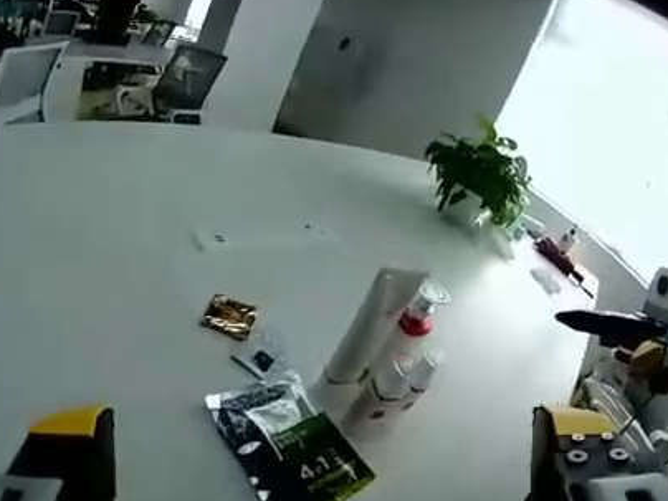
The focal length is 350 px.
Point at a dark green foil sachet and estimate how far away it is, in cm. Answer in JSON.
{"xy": [296, 457], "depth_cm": 30.1}
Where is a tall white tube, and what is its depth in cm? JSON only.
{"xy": [371, 321], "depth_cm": 31.5}
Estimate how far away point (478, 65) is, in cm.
225.7
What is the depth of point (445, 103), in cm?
250.9
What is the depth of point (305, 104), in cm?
356.9
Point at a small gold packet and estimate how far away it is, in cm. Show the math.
Position in the image: (229, 314)
Edges: (207, 307), (253, 326)
Apparent span = √((253 − 207)² + (326 − 307)²) = 50 px
Real span ≈ 6.4 cm
Depth = focal length × real span / apparent span = 350 × 6.4 / 50 = 44.8 cm
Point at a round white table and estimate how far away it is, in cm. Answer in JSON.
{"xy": [90, 255], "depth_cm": 40.5}
